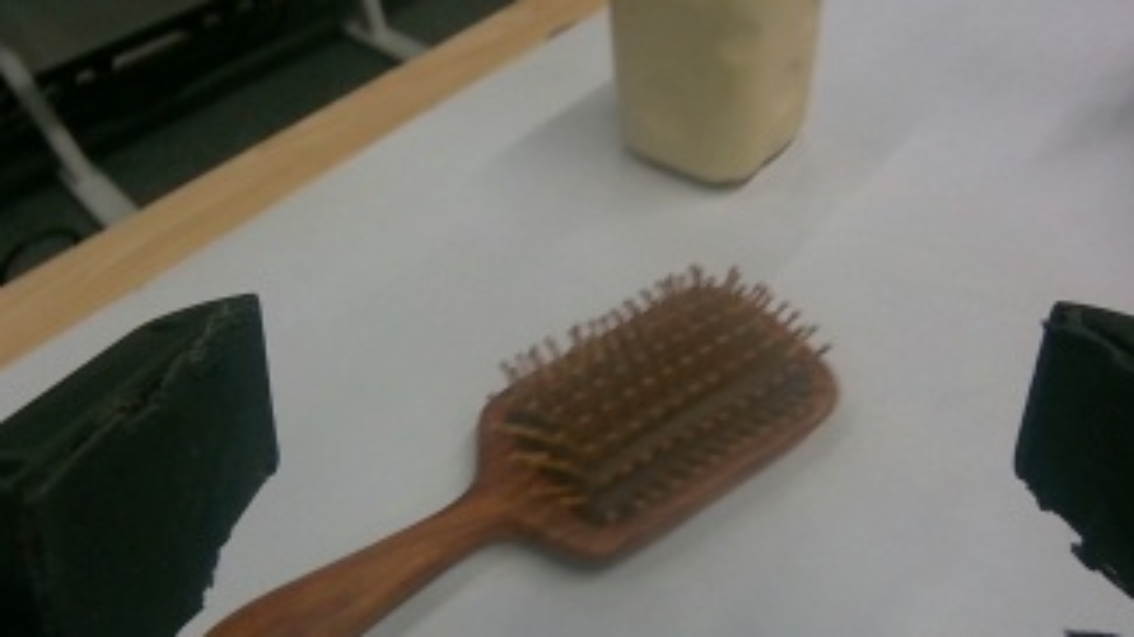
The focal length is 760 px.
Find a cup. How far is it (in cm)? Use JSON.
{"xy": [750, 8], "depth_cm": 32.2}
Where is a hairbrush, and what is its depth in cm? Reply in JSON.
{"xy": [649, 411], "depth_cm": 26.7}
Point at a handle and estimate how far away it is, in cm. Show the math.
Position in the image: (292, 628)
Edge pixels: (328, 567), (369, 628)
Apparent size = sqrt((369 - 328)^2 + (628 - 567)^2) = 73 px
Real size: about 2.3 cm
Depth = focal length * real size / apparent size = 760 * 2.3 / 73 = 23.9 cm
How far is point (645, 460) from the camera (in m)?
0.257
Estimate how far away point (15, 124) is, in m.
1.690
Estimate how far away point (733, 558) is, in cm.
25.6
